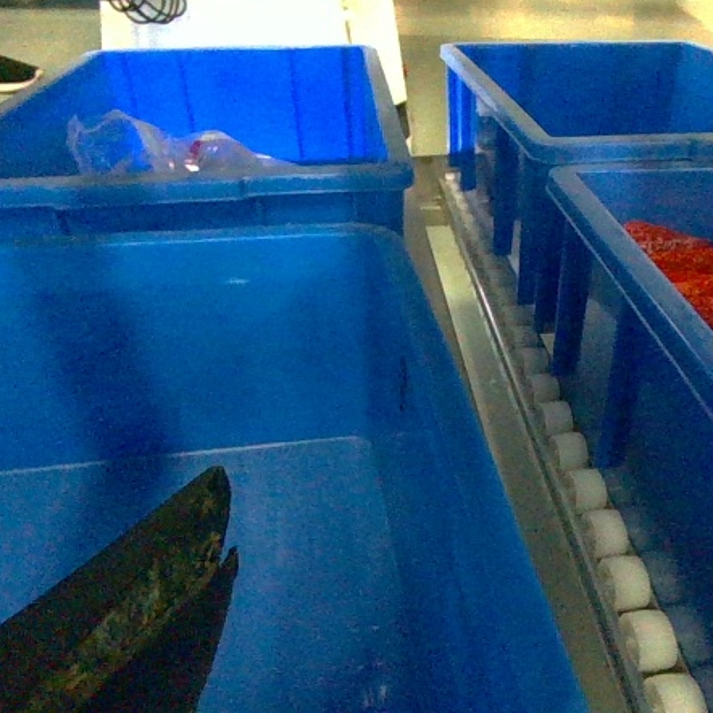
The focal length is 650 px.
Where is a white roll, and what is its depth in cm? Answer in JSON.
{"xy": [649, 639], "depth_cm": 35.0}
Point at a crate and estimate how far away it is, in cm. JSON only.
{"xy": [313, 108], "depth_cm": 86.9}
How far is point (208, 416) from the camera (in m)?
0.42
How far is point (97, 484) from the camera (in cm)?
41.0
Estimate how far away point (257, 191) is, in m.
0.43
